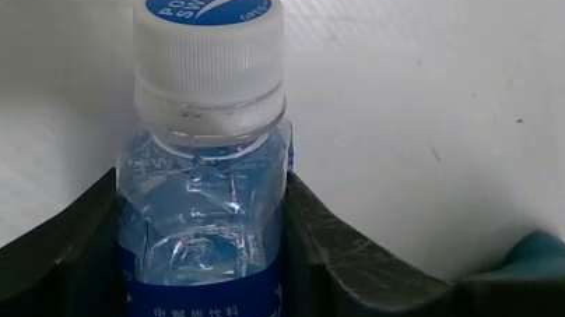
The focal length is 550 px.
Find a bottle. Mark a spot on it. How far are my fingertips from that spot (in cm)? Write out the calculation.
Where the fingertips would meet: pixel (204, 180), depth ≈ 14.9 cm
Bottle: pixel (204, 161), depth ≈ 11.6 cm
Ahead = object depth − fingertip depth = 11.6 − 14.9 = -3.3 cm
Right of the fingertips ≈ 0.1 cm
Down from the fingertips ≈ -0.8 cm
Straight-line distance = √(ahead² + right² + down²) = √((-3.3)² + 0.1² + (-0.8)²) = 3.4 cm
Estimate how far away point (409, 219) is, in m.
0.26
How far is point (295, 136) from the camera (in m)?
0.20
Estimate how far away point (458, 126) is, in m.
0.24
